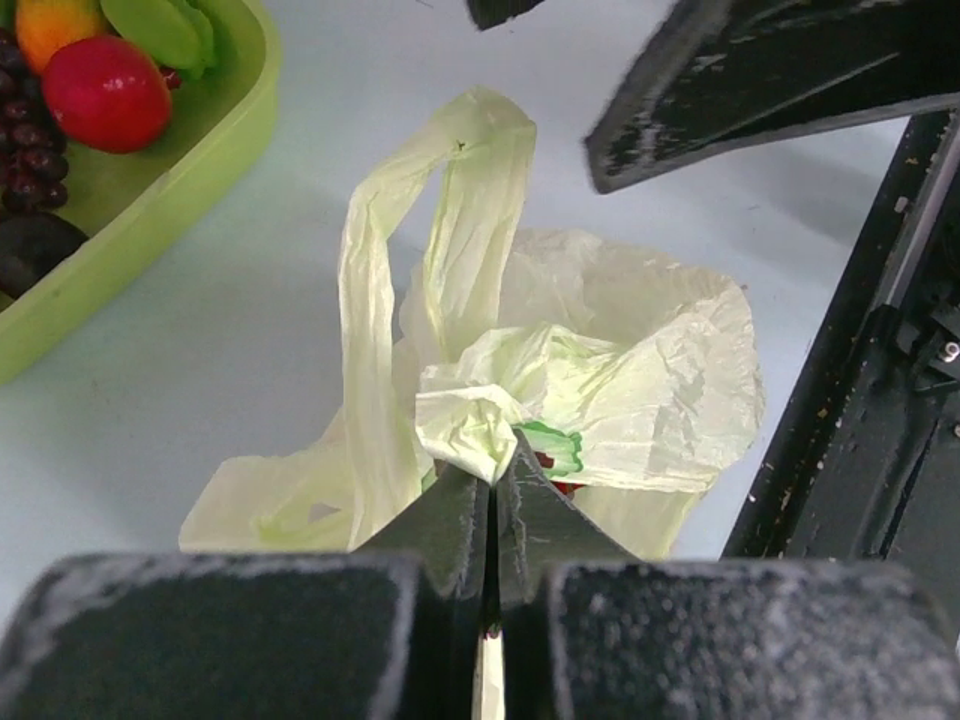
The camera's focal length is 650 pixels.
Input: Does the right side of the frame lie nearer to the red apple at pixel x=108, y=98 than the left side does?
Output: no
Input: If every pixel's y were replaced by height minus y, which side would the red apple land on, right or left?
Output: left
